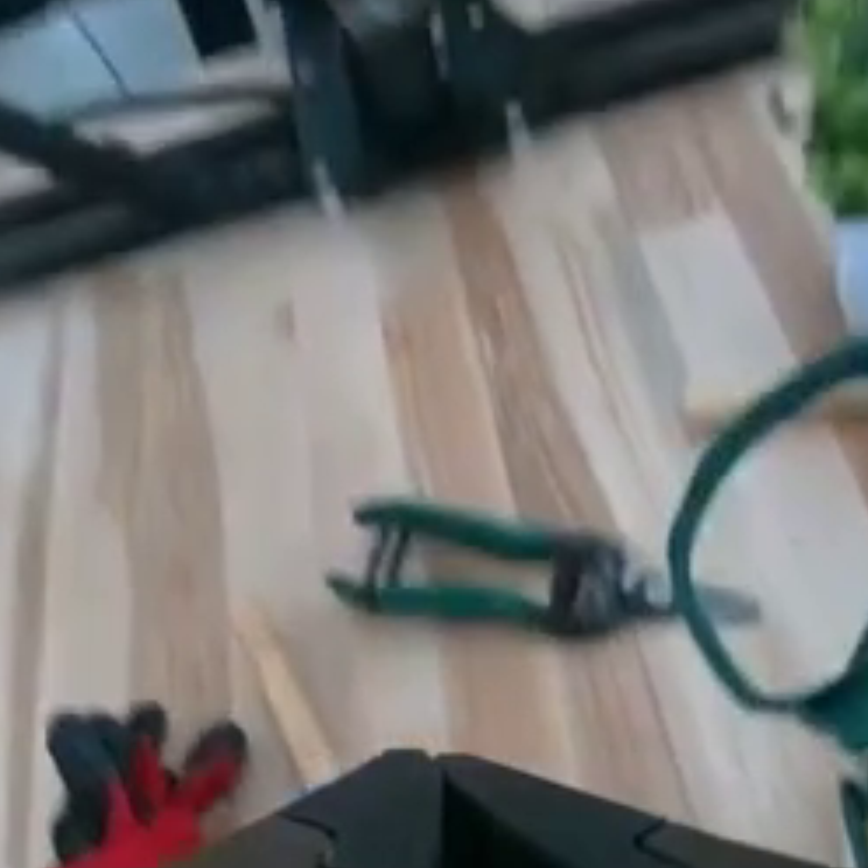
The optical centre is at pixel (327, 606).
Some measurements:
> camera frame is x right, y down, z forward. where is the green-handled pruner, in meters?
(0.110, -0.007, 0.443)
